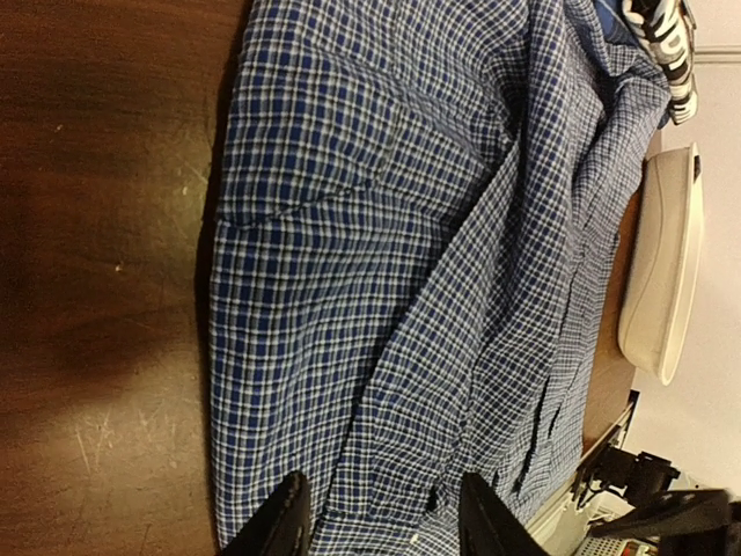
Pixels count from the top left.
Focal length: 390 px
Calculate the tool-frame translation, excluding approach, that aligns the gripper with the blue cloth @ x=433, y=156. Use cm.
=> Right by 2.1 centimeters and up by 7.2 centimeters
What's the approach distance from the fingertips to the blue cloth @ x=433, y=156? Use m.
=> About 0.110 meters
